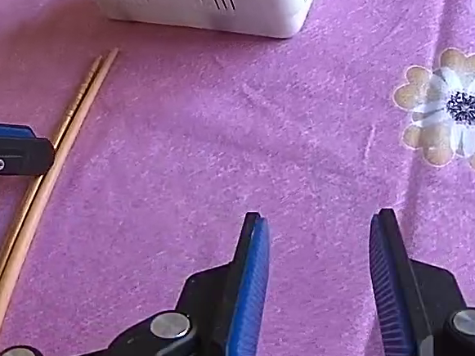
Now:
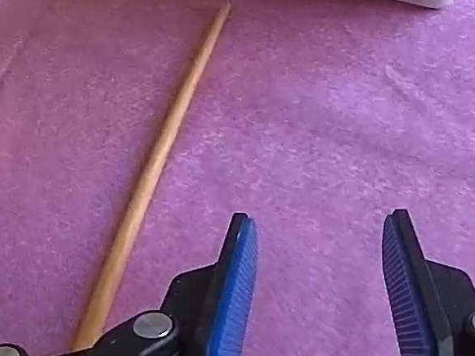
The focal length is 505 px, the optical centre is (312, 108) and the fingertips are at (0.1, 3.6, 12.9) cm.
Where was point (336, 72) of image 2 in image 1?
[206, 91]
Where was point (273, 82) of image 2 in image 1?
[161, 102]
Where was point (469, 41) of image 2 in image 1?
[309, 60]
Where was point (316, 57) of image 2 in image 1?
[193, 82]
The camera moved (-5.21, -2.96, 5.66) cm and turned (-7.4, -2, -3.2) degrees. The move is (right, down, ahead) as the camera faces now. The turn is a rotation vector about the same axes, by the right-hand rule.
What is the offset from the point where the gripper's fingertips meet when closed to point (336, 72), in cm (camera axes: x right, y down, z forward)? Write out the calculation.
Same point in image 1: (206, 91)
Lens distortion: small
With the camera's turn undone = (206, 91) rotated by (7.4, 2, 3.2) degrees = (226, 20)
Disparity in x = 226 − 336 = -110 px
Pixels from centre = 226 − 312 = -86 px
Depth = (focal length × move right − pixels from centre × move ahead) / disparity = (505 × (-5.21) − (-86) × 5.66) / (-110) = (-2631.05 − (-486.76)) / (-110) = -2144.29 / (-110) = 19.5 cm
Right of the camera = (x − centre x) × depth / focal length = (336 − 312) × 19.5 / 505 = 0.9 cm
Down from the camera = (y − centre y) × depth / focal length = (72 − 108) × 19.5 / 505 = -1.4 cm
Offset = (right, down, depth) − fingertips = (0.9, -1.4, 19.5) − (0.1, 3.6, 12.9) = (0.8, -5.0, 6.6) cm
Would closing now pinch that exact spot? no
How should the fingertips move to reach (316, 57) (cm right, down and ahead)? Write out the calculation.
Same point in image 1: (193, 82)
Lens distortion: small
With the camera's turn undone = (193, 82) rotated by (7.4, 2, 3.2) degrees = (213, 10)
Disparity in x = 213 − 316 = -103 px
Pixels from centre = 213 − 312 = -99 px
Depth = (focal length × move right − pixels from centre × move ahead) / disparity = (505 × (-5.21) − (-99) × 5.66) / (-103) = (-2631.05 − (-560.34)) / (-103) = -2070.71 / (-103) = 20.1 cm
Right of the camera = (x − centre x) × depth / focal length = (316 − 312) × 20.1 / 505 = 0.2 cm
Down from the camera = (y − centre y) × depth / focal length = (57 − 108) × 20.1 / 505 = -2.0 cm
Offset = (right, down, depth) − fingertips = (0.2, -2.0, 20.1) − (0.1, 3.6, 12.9) = (0.1, -5.6, 7.2) cm
Would closing now pinch that exact spot? no
